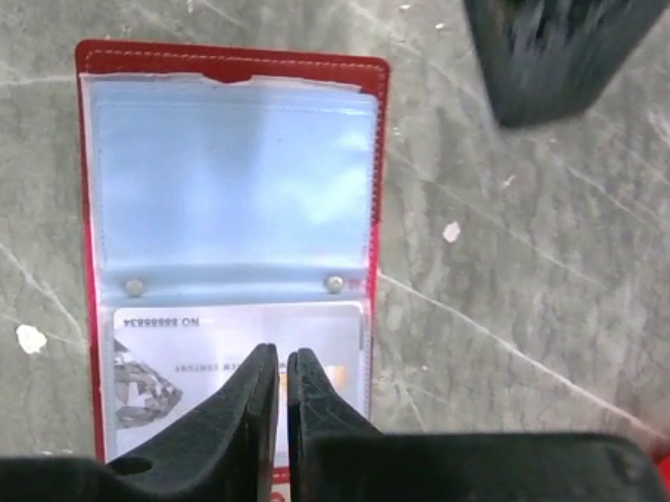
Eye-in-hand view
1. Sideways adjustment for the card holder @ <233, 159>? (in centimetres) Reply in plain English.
Measured left/right from the fingertips, the card holder @ <233, 159> sits 2.1 centimeters left.
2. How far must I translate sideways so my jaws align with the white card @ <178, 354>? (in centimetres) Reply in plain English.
The left/right displacement of the white card @ <178, 354> relative to the tool tip is 4.0 centimeters left.
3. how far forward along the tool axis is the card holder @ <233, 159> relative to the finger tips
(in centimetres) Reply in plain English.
Ignoring sideways offset, the card holder @ <233, 159> is ahead of the fingertips along the gripper's axis by 7.4 centimeters.
